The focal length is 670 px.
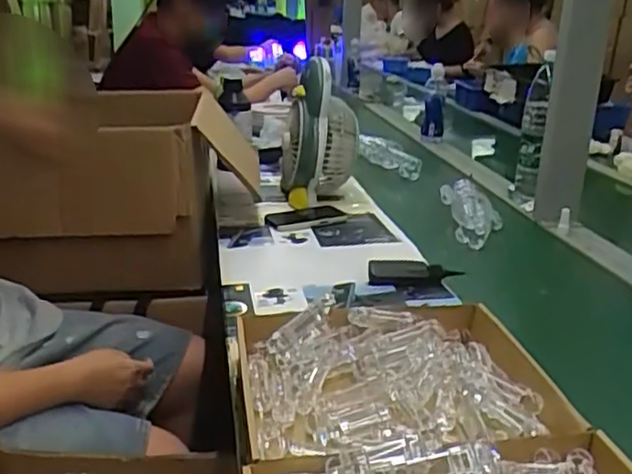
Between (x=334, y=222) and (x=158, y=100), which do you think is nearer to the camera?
(x=334, y=222)

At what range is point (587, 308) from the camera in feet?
3.600

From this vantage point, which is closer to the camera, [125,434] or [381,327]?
[381,327]

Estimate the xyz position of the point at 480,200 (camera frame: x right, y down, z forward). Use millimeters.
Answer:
(334, -73, 1369)

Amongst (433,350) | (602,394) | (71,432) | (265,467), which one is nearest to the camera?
(265,467)

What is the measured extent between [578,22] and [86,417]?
105.8 centimetres

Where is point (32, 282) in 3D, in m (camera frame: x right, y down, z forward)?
(-0.514, 0.082, 1.223)

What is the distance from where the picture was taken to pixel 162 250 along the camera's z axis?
1226mm

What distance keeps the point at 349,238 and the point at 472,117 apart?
1.417 metres

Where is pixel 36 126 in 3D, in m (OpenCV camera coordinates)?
(-0.518, -0.204, 1.248)

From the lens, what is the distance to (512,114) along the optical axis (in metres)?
2.460

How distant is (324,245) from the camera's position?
121.1 cm

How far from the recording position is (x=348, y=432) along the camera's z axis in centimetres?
65.4

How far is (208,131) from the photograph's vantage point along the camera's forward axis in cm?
132.4

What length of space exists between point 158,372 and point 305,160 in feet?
1.916

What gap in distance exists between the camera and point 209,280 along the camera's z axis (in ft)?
4.157

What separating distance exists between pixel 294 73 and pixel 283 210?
3.921ft

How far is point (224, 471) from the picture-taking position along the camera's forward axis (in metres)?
0.797

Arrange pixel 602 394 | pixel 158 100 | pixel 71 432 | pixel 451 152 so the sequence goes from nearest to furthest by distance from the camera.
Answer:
pixel 71 432, pixel 602 394, pixel 158 100, pixel 451 152

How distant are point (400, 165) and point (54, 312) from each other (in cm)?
95.9

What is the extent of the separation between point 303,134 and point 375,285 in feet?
1.706

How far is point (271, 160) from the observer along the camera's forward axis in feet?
5.990
